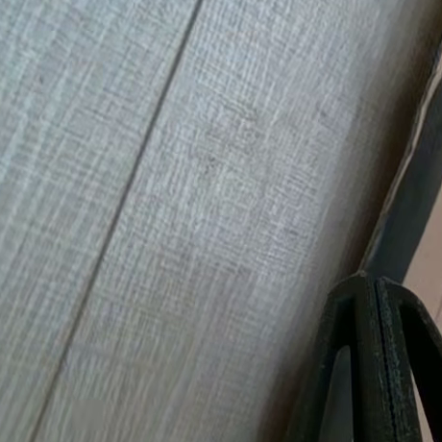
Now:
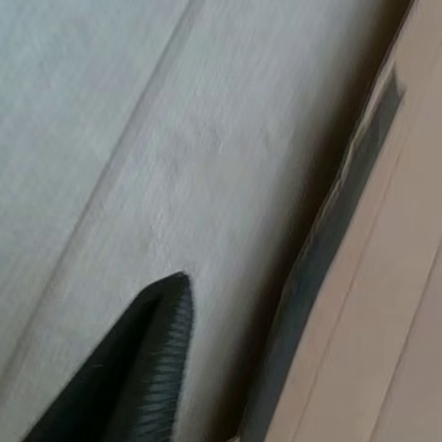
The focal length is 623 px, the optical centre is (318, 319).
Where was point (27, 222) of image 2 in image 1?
[49, 248]
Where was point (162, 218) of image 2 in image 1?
[204, 224]
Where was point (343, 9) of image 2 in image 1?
out of view
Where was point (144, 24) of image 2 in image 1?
[156, 7]
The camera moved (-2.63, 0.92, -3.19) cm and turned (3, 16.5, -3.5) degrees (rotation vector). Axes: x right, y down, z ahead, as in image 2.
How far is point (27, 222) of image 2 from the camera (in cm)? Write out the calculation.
Same point in image 1: (49, 248)
Lens distortion: small
Corrected for the turn = (49, 248) rotated by (-3, -16.5, 3.5) degrees = (-194, 245)
Parallax in x = -194 − 27 = -221 px
Pixels from centre = -194 − 318 = -512 px
Depth = (focal length × move right − pixels from centre × move ahead) ÷ parallax = (623 × (-2.63) − (-512) × (-3.19)) ÷ (-221) = (-1638.49 − 1633.28) ÷ (-221) = -3271.77 ÷ (-221) = 14.8 cm
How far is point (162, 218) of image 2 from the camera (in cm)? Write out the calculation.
Same point in image 1: (204, 224)
Lens distortion: small
Corrected for the turn = (204, 224) rotated by (-3, -16.5, 3.5) degrees = (10, 236)
Parallax in x = 10 − 162 = -152 px
Pixels from centre = 10 − 318 = -308 px
Depth = (focal length × move right − pixels from centre × move ahead) ÷ parallax = (623 × (-2.63) − (-308) × (-3.19)) ÷ (-152) = (-1638.49 − 982.52) ÷ (-152) = -2621.01 ÷ (-152) = 17.2 cm
